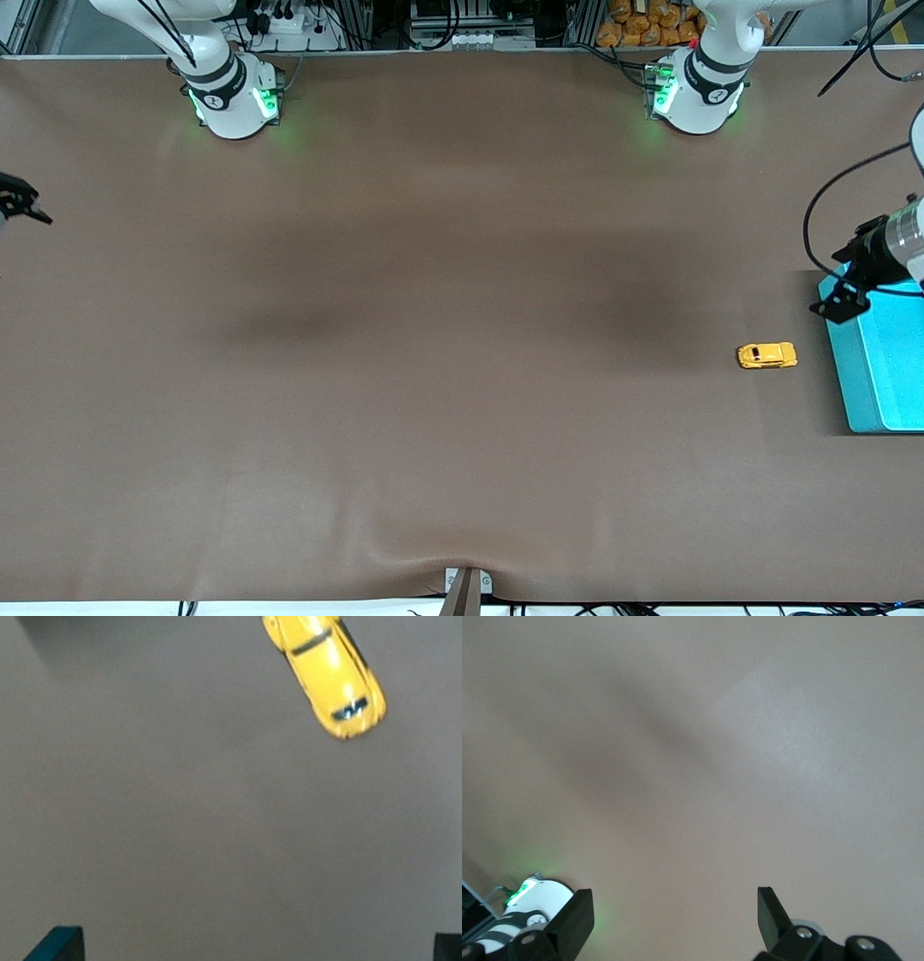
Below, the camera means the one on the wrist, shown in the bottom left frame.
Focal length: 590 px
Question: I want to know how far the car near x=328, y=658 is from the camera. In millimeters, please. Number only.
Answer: 370

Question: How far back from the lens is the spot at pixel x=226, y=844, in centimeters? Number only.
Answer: 45.4

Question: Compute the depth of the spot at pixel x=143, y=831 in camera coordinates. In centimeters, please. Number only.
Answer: 46.5

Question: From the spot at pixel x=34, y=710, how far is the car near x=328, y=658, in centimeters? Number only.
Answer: 22.4

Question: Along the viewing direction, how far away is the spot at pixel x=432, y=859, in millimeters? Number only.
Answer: 426

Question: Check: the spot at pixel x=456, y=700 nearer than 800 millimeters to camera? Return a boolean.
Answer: True

